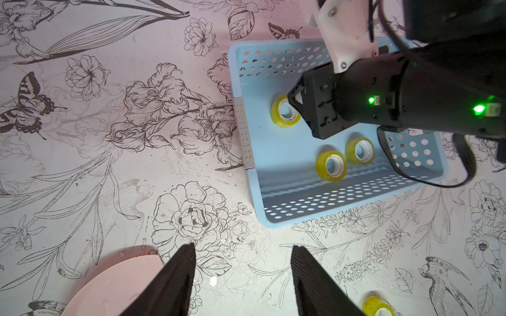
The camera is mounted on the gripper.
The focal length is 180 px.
Horizontal alignment with the small glossy yellow tape roll near [334, 156] requires moving which way, left or right? -> right
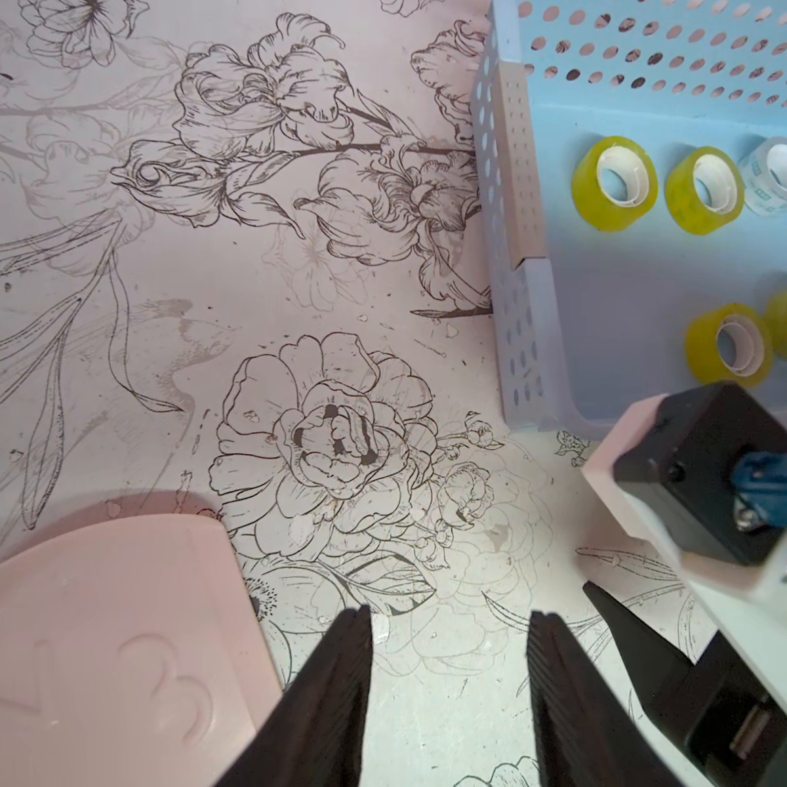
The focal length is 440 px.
Horizontal alignment with the colourless tape roll near [777, 170] requires moving which way, left or right? -> right
